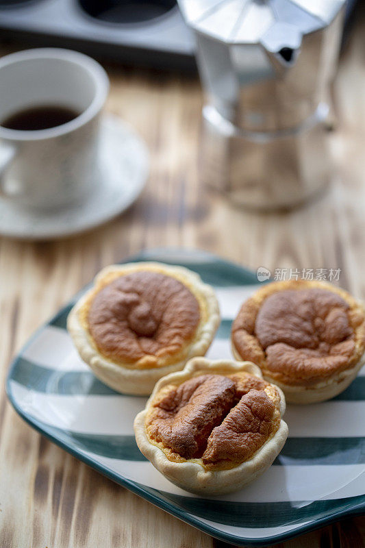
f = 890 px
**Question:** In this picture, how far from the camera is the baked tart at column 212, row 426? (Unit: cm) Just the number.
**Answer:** 43

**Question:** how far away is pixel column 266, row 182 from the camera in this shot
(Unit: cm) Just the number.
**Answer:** 58

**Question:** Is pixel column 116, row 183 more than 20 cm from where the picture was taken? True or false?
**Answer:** true

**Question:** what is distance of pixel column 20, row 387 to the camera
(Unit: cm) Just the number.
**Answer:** 48

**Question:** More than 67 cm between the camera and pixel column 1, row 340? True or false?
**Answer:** false

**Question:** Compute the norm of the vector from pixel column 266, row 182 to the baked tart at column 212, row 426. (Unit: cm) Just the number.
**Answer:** 20

